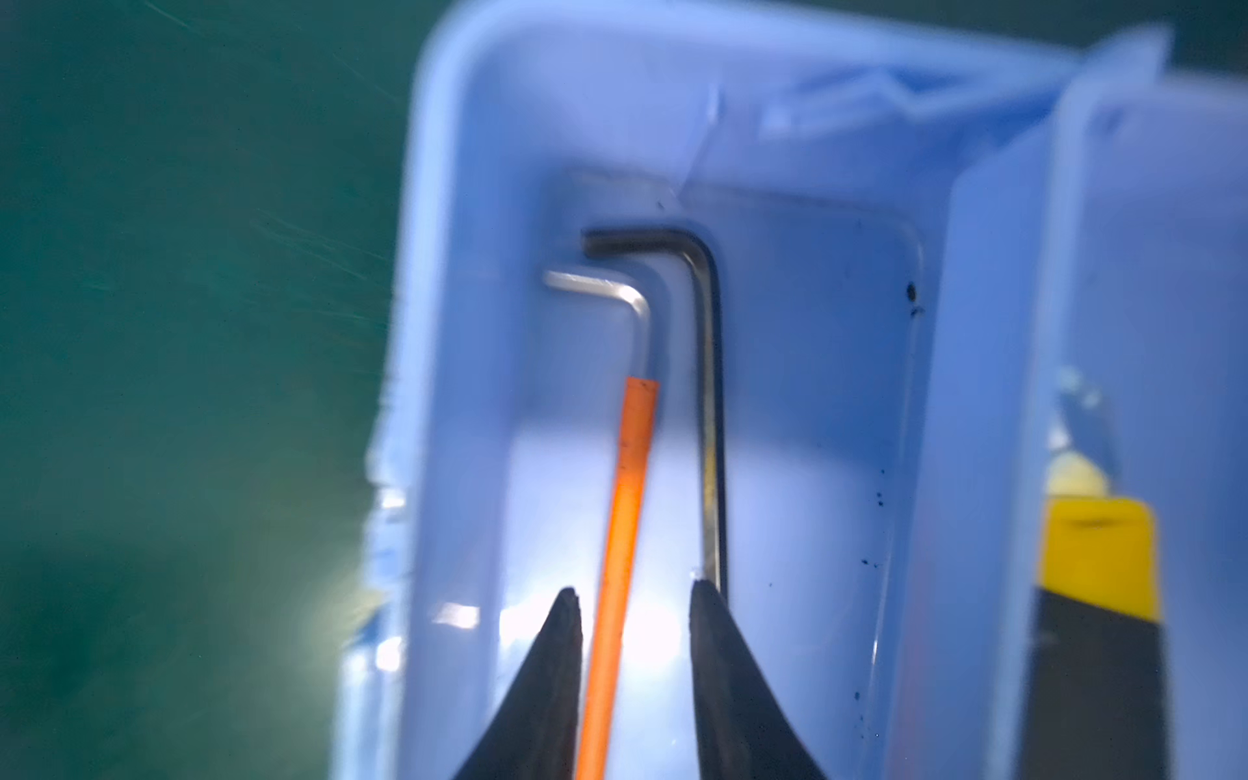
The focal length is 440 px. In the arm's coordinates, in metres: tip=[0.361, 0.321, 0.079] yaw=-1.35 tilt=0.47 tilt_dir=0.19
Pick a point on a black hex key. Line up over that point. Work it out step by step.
Black hex key: at (710, 405)
Going straight down, the gripper lands at: (616, 529)
Offset right in the image ≈ 0.032 m
Offset up in the image ≈ 0.039 m
Image right, in the arm's axes = (cos(yaw), sin(yaw)) = (cos(-1.35), sin(-1.35)) = (0.219, -0.976)
Image up, in the arm's axes = (-sin(yaw), cos(yaw)) = (0.976, 0.219)
Move = offset right × image right + offset up × image up = 0.032 × (0.219, -0.976) + 0.039 × (0.976, 0.219) = (0.045, -0.023) m
Goal = tip + move = (0.361, 0.321) + (0.045, -0.023) = (0.406, 0.298) m
Distance to move = √(0.045² + (-0.023)²) = 0.051 m
Lined up already (within 0.02 m)? 0.051 ≥ 0.02, so no
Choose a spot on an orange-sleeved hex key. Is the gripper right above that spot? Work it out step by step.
Orange-sleeved hex key: at (631, 459)
Going straight down, the gripper lands at: (616, 529)
Offset right in the image ≈ 0.005 m
Offset up in the image ≈ 0.022 m
Image right, in the arm's axes = (cos(yaw), sin(yaw)) = (cos(-1.35), sin(-1.35)) = (0.219, -0.976)
Image up, in the arm's axes = (-sin(yaw), cos(yaw)) = (0.976, 0.219)
Move = offset right × image right + offset up × image up = 0.005 × (0.219, -0.976) + 0.022 × (0.976, 0.219) = (0.023, 0.000) m
Goal = tip + move = (0.361, 0.321) + (0.023, 0.000) = (0.384, 0.321) m
Distance to move = √(0.023² + 0.000²) = 0.023 m
Lined up (within 0.02 m)? 0.023 ≥ 0.02, so no
